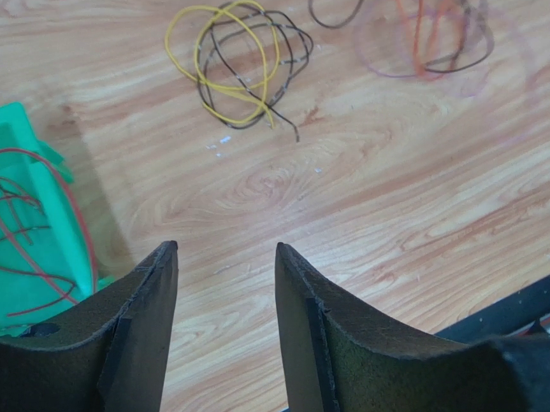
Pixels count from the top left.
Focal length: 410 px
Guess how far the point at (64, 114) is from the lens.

approximately 30.1 cm

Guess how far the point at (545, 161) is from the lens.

approximately 39.2 cm

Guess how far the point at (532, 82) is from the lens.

approximately 39.8 cm

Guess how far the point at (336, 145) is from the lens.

approximately 34.9 cm

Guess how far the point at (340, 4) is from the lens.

approximately 36.4 cm

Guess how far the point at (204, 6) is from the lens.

approximately 33.6 cm

